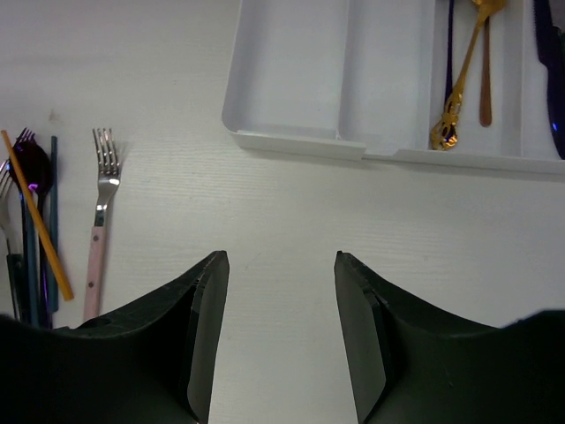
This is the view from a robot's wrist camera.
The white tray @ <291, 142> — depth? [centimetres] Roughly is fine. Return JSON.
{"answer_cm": 32}
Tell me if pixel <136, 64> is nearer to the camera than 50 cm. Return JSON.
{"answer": true}
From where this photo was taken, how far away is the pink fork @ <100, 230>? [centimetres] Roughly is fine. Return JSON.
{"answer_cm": 35}
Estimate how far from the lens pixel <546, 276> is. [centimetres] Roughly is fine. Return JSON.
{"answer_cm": 31}
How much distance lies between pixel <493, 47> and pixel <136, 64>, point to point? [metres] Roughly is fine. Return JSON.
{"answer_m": 0.37}
